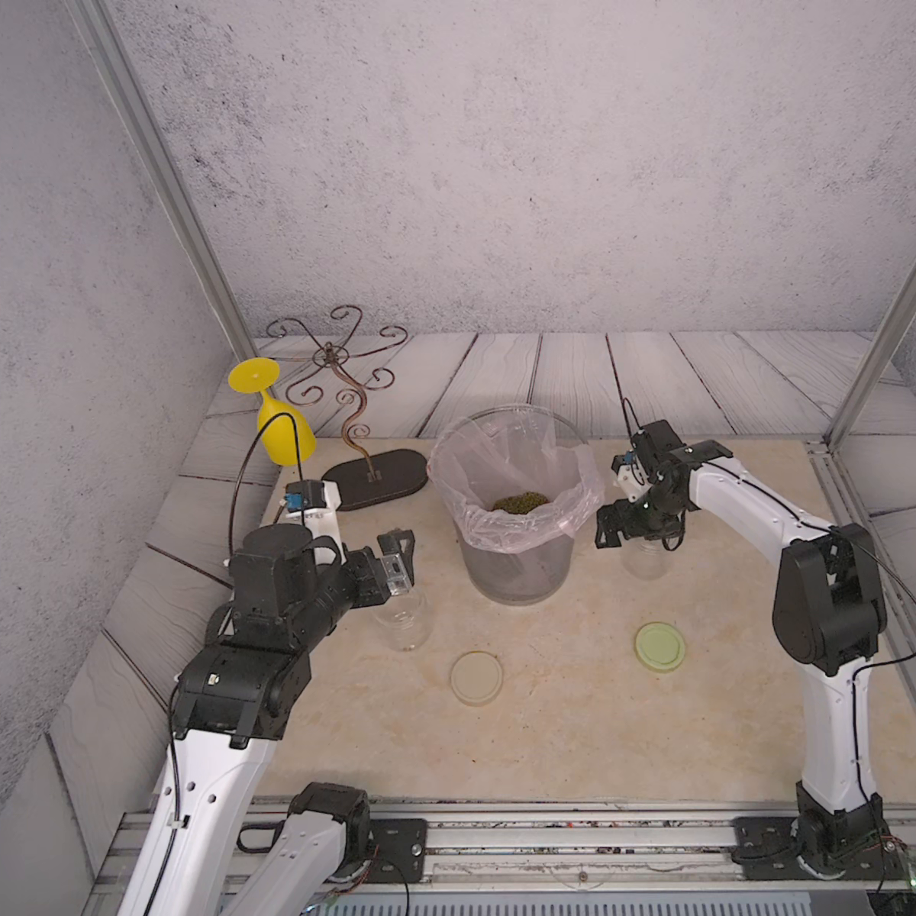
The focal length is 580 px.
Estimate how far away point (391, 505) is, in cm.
113.9
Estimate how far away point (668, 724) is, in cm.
85.4
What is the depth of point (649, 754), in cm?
82.8
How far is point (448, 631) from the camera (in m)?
0.956
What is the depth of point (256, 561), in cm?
46.6
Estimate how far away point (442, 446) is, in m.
0.865
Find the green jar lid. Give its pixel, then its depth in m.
(658, 644), 0.926 m
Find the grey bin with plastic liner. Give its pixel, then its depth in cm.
(483, 455), 93.2 cm
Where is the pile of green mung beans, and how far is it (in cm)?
(528, 500), 102.8 cm
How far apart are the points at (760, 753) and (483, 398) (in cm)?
79.4
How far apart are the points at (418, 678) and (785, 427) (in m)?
0.920
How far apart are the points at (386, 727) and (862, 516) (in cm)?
97.7
